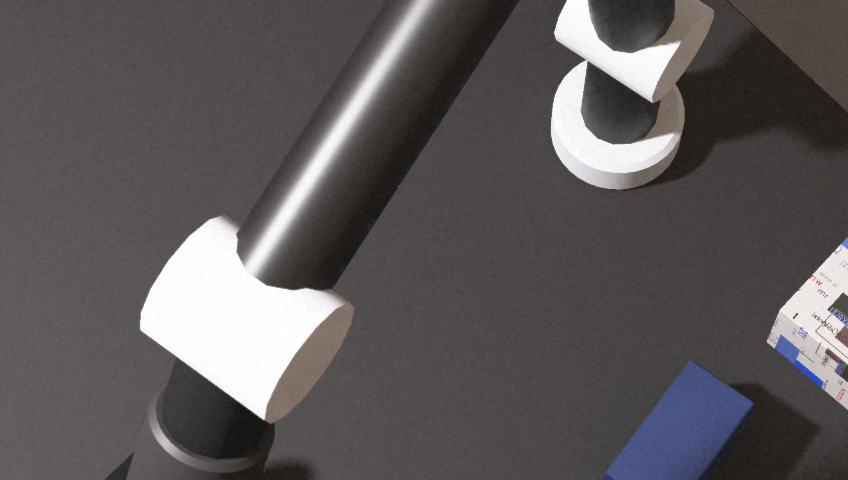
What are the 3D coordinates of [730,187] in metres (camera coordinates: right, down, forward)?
(0.200, -0.034, 1.440)

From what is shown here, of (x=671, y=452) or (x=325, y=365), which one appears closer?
(x=325, y=365)

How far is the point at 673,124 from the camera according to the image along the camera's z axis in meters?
1.419

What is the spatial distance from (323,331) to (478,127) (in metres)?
0.511

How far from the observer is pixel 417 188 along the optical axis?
1442 mm

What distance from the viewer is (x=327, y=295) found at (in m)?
0.968

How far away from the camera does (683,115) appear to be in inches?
56.09

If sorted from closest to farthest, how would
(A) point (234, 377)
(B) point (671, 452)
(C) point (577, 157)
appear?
(A) point (234, 377) < (B) point (671, 452) < (C) point (577, 157)

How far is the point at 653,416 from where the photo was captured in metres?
1.323

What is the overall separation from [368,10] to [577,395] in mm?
304

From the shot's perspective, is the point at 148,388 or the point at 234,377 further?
the point at 148,388

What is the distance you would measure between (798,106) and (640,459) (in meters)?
0.290

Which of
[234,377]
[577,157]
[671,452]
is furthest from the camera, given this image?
[577,157]

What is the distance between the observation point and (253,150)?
4.765ft

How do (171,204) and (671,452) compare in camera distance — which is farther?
(171,204)

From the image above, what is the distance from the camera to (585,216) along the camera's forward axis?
1.433 metres

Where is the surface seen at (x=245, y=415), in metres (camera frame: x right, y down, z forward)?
(-0.081, 0.079, 0.998)

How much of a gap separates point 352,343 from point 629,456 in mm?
200

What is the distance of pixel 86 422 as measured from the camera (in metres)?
1.384

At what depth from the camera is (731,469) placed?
137.0 cm

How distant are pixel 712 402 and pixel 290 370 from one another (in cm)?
43.8

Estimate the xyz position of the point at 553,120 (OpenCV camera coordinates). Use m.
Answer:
(0.084, -0.077, 1.426)

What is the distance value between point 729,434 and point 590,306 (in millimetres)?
140
